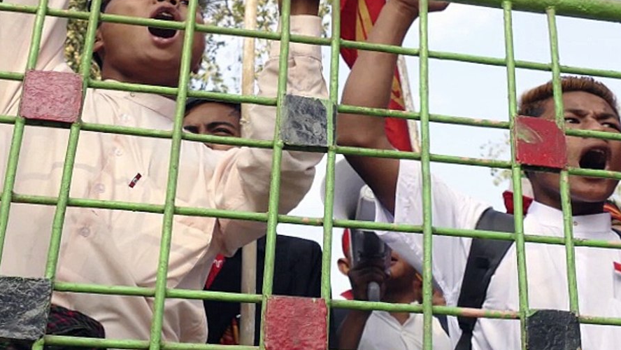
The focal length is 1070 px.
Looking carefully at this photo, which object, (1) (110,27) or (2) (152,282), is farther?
(1) (110,27)

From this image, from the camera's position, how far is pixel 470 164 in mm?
1957

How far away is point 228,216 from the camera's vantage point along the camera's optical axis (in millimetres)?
1771

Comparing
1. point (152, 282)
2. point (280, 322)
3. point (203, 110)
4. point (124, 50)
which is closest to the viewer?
point (280, 322)

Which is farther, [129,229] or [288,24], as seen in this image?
[129,229]

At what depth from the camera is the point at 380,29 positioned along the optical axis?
7.91 ft

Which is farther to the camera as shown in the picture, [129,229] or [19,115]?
[129,229]

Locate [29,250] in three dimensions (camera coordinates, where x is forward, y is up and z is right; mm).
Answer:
(2341, -165, -610)

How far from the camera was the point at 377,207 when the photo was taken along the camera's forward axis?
9.00ft

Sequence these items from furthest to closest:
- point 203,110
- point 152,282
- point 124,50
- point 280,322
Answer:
1. point 203,110
2. point 124,50
3. point 152,282
4. point 280,322

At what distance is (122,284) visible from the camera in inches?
95.1

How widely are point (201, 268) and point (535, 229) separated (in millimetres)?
1025

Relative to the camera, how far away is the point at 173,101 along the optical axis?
3.00 meters

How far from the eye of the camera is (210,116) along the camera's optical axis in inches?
156

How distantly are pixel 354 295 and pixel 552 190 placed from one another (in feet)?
2.60

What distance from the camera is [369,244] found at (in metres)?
3.44

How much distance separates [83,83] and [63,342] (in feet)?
1.50

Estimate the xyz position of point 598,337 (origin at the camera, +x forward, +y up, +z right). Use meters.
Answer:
(2.67, -0.41, 0.72)

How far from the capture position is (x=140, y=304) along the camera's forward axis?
242 cm

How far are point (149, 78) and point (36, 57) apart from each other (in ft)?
3.32

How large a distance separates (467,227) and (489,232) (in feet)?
3.07

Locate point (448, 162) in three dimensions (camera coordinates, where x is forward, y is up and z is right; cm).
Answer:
(193, 2, 25)

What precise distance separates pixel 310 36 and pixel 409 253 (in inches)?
32.3
